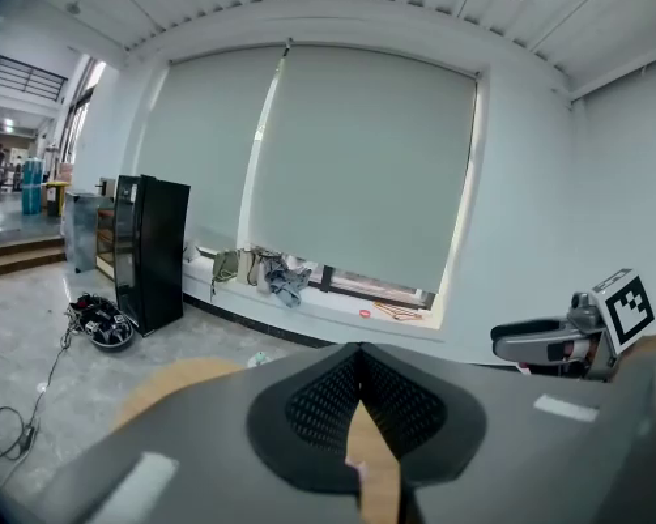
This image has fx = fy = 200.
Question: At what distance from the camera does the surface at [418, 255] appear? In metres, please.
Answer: about 1.429 metres

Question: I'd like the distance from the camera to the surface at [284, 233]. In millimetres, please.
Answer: about 1622 millimetres

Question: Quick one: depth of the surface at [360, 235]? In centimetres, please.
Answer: about 149.5 centimetres

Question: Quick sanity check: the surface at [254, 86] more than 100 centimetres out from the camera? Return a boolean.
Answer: true

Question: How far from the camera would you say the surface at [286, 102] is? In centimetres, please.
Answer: about 139.3 centimetres

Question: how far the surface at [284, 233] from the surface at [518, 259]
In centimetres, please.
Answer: about 189.9 centimetres

